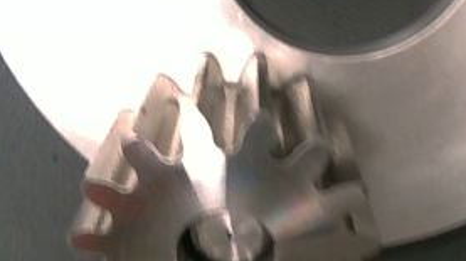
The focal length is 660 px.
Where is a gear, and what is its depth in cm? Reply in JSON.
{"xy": [222, 216], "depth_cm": 10.5}
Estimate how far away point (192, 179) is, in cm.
10.2
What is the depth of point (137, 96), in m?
0.127
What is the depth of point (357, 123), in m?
0.133
